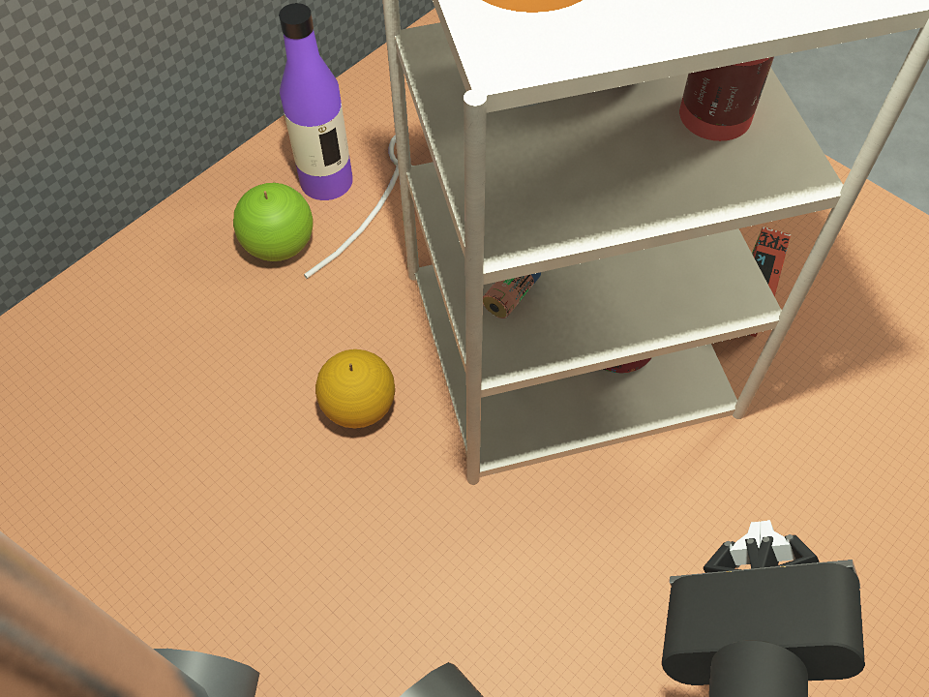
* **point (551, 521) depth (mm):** 884
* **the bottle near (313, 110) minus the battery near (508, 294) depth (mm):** 187
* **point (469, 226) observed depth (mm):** 578
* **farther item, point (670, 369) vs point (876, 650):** point (670, 369)
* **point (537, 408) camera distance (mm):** 931
